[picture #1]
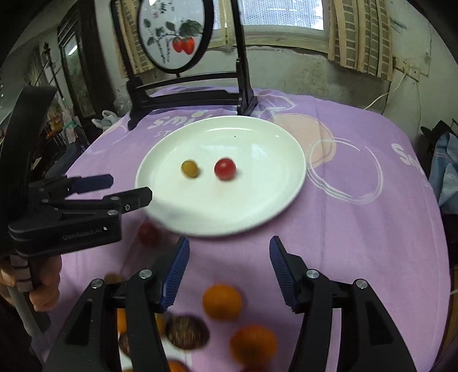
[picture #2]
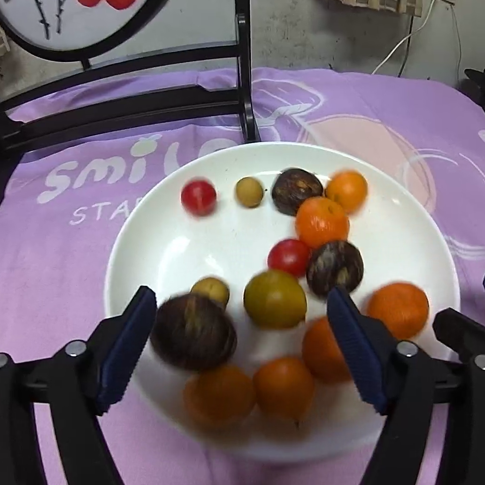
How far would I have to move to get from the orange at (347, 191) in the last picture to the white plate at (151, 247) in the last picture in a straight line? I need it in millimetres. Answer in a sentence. I get 163 millimeters.
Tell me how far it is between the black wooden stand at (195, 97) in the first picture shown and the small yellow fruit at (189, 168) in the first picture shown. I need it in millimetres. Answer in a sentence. It comes to 257 millimeters.
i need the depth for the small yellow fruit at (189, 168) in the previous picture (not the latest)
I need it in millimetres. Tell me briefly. Somewhere near 255 millimeters.
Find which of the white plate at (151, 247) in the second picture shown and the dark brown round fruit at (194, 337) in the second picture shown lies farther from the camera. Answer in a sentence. I think the white plate.
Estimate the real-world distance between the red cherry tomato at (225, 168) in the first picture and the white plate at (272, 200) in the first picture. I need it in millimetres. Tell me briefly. Straight line: 75 millimeters.
